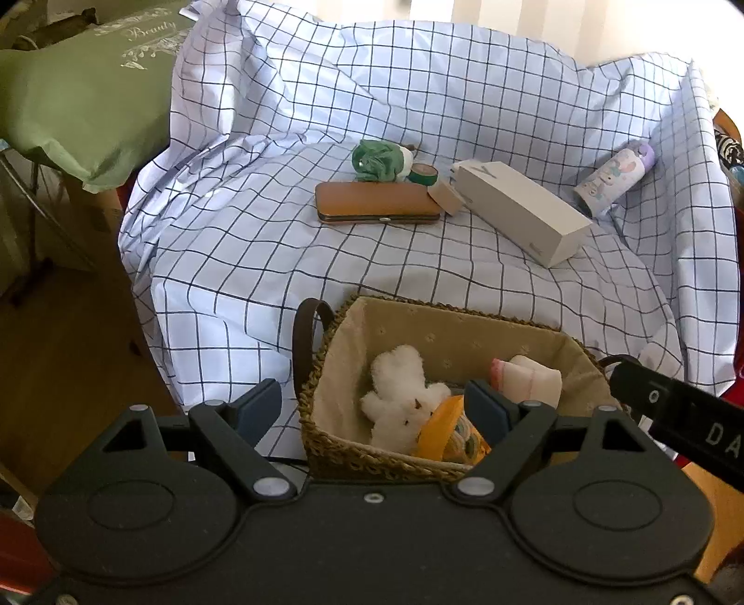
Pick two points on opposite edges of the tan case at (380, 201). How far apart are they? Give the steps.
Actual size ≈ 14.5 cm
Opposite edges: (315, 201), (435, 202)
Size in the image = √((435 - 315)² + (202 - 201)²) = 120 px
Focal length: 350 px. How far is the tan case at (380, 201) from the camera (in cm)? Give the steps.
Depth = focal length × actual size / size in the image = 350 × 14.5 / 120 = 42.3 cm
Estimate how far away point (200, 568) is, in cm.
3.6
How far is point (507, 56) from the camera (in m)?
0.45
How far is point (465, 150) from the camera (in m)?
0.57
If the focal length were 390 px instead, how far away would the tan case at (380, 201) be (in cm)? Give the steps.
Depth = focal length × actual size / size in the image = 390 × 14.5 / 120 = 47.1 cm
